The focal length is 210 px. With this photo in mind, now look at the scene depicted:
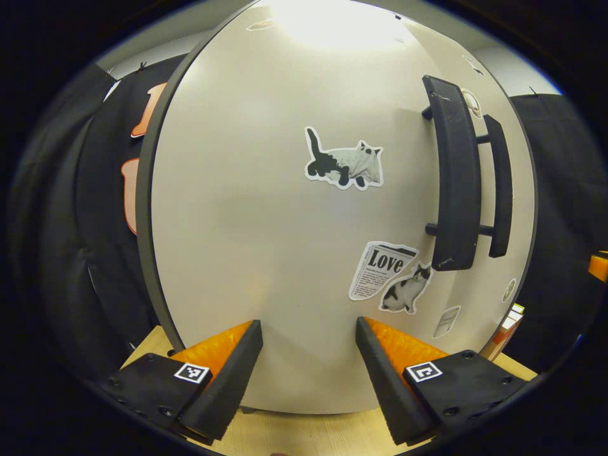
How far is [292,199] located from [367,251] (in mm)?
70

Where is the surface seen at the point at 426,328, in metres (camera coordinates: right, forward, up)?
(0.133, 0.165, -0.124)

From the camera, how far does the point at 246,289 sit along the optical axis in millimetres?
147

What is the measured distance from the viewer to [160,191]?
0.133 m

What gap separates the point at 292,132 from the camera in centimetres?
13.1

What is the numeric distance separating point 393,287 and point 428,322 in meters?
0.081

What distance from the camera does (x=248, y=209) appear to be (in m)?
0.138

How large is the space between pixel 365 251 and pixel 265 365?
0.168 metres

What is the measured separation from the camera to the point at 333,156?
5.27 inches

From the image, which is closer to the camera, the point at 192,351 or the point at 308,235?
the point at 192,351

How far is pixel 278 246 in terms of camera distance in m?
0.143

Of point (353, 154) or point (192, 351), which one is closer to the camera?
point (192, 351)

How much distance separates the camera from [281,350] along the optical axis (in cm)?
15.9

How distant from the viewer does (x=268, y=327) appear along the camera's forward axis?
154 mm

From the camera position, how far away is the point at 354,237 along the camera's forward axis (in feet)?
0.471

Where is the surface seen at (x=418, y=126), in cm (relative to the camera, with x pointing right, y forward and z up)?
(9.6, 13.2, 9.8)

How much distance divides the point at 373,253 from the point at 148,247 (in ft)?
0.625

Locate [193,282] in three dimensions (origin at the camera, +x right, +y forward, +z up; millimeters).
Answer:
(-92, 145, -51)

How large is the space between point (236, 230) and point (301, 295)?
74 millimetres

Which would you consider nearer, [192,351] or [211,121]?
[192,351]

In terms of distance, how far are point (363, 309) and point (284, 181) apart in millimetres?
133
